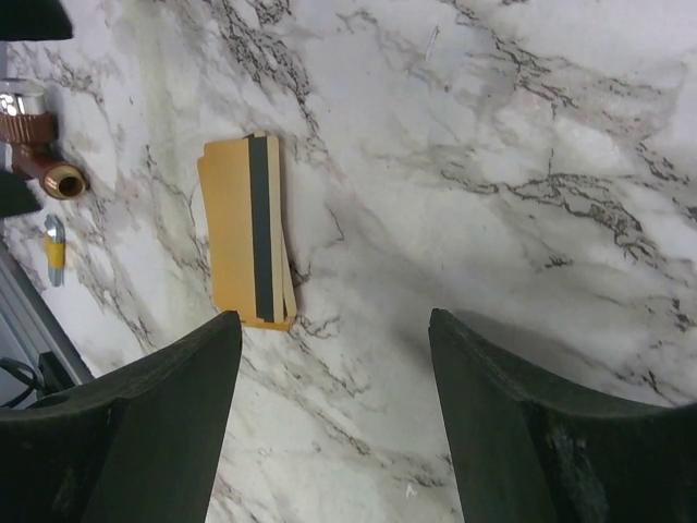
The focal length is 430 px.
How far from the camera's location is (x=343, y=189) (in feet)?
0.578

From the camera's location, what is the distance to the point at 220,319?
132 millimetres

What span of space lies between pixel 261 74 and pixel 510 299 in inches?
5.73

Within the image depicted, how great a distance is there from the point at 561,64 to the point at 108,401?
5.52 inches

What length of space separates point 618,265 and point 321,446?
15.2 centimetres

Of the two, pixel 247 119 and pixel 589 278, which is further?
pixel 247 119

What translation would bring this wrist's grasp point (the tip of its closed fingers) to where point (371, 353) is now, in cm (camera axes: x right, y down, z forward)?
(1.5, 1.8, 3.0)

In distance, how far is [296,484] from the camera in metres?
0.222

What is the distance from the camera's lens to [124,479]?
0.072 metres

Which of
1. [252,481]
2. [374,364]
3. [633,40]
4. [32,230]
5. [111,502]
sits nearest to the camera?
[111,502]

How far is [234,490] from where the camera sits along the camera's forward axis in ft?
0.849

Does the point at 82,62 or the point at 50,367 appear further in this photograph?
the point at 50,367

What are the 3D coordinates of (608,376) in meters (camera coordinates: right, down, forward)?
(0.077, 0.034, 0.127)

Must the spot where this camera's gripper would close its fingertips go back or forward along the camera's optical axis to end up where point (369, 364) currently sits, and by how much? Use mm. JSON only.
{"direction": "forward", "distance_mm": 32}

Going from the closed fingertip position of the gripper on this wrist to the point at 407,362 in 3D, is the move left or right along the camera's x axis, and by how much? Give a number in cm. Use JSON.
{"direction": "right", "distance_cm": 2.8}

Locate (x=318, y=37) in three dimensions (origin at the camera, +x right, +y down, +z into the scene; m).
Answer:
(-0.013, -0.092, 0.173)

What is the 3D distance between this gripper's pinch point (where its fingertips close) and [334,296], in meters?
0.038

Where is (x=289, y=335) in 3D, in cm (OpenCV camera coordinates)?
(-3.0, 3.5, 20.9)

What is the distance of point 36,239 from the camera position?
1.322 ft

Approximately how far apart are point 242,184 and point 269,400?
4.41 inches

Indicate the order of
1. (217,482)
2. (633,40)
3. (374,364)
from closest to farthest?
(633,40) → (374,364) → (217,482)

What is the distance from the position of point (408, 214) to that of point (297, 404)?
0.114m

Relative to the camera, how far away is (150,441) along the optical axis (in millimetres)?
81

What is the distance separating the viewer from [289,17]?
0.592 feet

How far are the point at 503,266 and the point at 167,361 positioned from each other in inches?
4.12

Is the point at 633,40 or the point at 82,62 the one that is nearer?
the point at 633,40

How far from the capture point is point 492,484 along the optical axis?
3.25 inches
